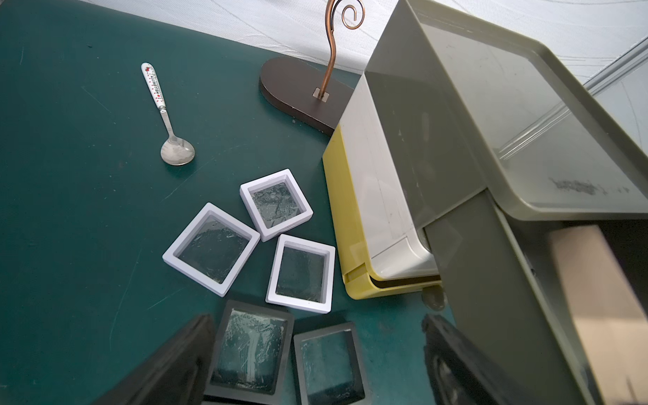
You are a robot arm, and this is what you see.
Find which of the surface at [265, 212] and the surface at [169, 377] lies farther from the camera. Tell me briefly.
Answer:
The surface at [265, 212] is farther.
In terms of distance from the camera, does the surface at [490, 171] exceed the surface at [385, 202]?
Answer:
no
How far from the camera would you say the surface at [500, 378] is? Use cm. Tell me briefly.
Answer:
It's 6.6 cm away.
the depth at the surface at [314, 102]? Use cm. Tell me briefly.
Answer:
Approximately 39.0 cm.
Tell me how far into the scene the surface at [276, 222] sits, measured from the camera. Use cm. Tell me briefly.
Answer:
Its depth is about 28.5 cm.
Calculate the distance from the surface at [265, 212] to the surface at [169, 377]. Use cm. Tell me briefly.
Answer:
approx 21.6 cm
